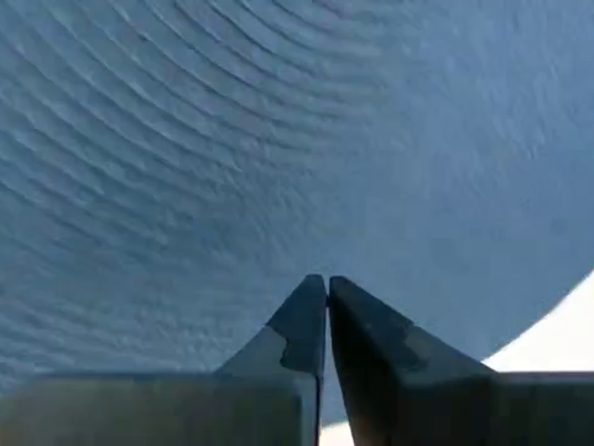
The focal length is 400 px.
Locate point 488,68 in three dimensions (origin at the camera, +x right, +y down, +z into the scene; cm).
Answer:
(6.3, -5.1, 13.1)

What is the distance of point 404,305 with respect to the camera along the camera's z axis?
14.9cm

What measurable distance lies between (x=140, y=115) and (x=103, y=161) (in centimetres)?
1.5

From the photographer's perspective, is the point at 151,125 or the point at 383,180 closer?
the point at 151,125

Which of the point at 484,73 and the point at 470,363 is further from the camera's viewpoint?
the point at 484,73

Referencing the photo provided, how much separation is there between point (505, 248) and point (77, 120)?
15.4 cm

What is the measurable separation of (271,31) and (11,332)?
4.27 inches

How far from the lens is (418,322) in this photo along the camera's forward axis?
15.4cm

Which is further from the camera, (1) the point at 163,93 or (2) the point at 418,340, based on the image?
(1) the point at 163,93

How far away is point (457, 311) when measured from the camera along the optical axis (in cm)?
16.0

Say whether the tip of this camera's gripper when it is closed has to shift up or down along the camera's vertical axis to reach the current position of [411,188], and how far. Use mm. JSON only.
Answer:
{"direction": "up", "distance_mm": 31}

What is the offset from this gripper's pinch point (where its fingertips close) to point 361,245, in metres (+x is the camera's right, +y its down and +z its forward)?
(0.012, -0.012, 0.026)

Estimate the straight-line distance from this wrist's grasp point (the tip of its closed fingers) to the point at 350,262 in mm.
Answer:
28

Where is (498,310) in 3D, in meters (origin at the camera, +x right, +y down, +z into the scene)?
(0.085, 0.037, 0.169)

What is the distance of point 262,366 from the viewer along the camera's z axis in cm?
6.0

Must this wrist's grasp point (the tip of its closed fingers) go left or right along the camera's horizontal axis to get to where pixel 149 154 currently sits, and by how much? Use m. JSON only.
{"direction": "left", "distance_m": 0.048}

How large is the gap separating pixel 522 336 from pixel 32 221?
195mm

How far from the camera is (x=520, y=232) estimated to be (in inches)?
6.26

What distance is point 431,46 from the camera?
0.122 m

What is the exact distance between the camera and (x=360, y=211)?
0.131 metres

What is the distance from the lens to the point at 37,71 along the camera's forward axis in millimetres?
90

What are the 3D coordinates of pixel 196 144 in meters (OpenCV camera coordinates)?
(-0.027, -0.021, 0.106)

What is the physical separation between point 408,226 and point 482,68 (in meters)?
0.056

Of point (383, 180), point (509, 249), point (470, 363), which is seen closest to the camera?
point (470, 363)

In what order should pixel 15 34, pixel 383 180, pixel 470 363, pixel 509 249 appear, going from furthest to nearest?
pixel 509 249 → pixel 383 180 → pixel 15 34 → pixel 470 363

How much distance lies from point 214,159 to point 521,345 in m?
0.162

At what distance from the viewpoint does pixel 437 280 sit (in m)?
0.151
